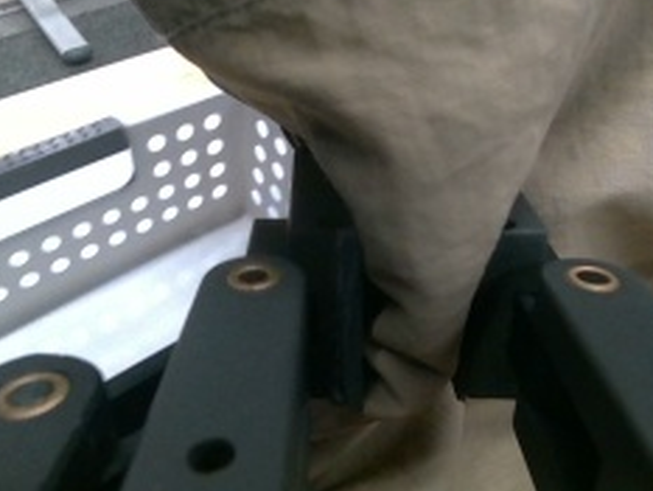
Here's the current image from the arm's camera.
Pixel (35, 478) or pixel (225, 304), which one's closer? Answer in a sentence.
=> The nearer one is pixel (35, 478).
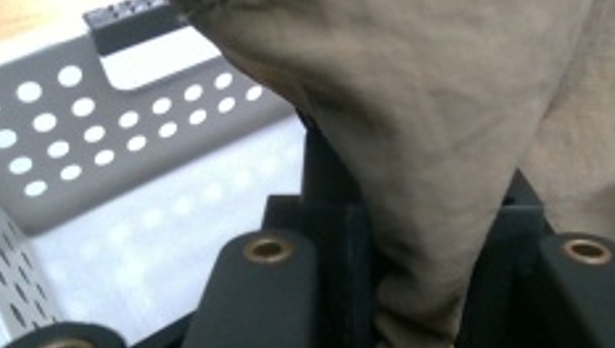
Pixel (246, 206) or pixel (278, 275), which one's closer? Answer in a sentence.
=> The nearer one is pixel (278, 275).
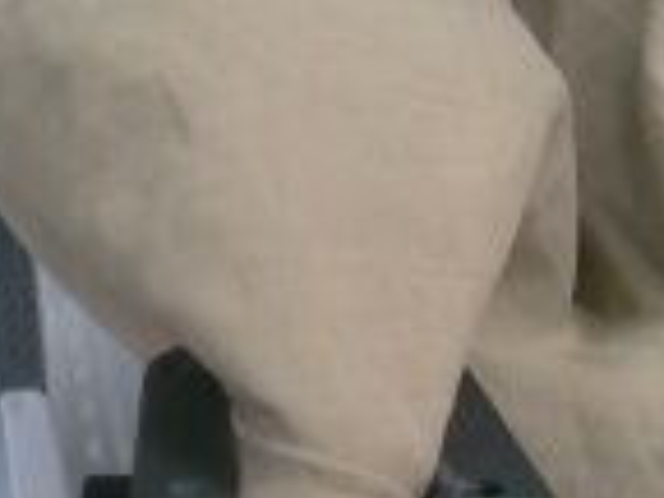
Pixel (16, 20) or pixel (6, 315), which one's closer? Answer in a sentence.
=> The nearer one is pixel (16, 20).
